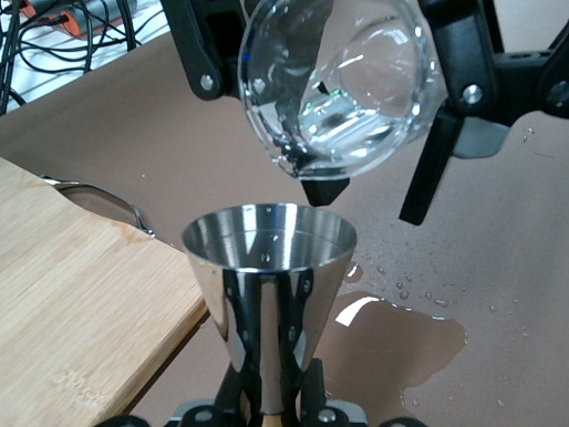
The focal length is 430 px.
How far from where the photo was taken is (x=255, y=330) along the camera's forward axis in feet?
0.348

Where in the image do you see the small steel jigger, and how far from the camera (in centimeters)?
(269, 272), 9.8 centimeters

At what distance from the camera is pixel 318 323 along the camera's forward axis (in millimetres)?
114

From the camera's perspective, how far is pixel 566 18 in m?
0.573

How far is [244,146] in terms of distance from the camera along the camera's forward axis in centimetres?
37.9

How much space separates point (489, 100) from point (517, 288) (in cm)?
19.3

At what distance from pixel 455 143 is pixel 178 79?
38.3cm

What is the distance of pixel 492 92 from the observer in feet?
0.400

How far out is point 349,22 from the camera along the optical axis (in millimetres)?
140

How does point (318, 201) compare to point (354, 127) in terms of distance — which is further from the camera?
point (318, 201)

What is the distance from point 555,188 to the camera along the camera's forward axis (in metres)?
0.337

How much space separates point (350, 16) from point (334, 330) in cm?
17.7

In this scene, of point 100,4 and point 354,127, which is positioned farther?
point 100,4

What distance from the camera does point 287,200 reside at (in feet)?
1.088

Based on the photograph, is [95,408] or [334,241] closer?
[334,241]

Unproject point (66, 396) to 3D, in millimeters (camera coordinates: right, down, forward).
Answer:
(-107, 90, 213)

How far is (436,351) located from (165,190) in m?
0.227

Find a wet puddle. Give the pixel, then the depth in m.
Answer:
(397, 345), 0.246 m

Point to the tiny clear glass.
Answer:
[331, 73]

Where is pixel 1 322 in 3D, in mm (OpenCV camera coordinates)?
(-157, 61, 242)
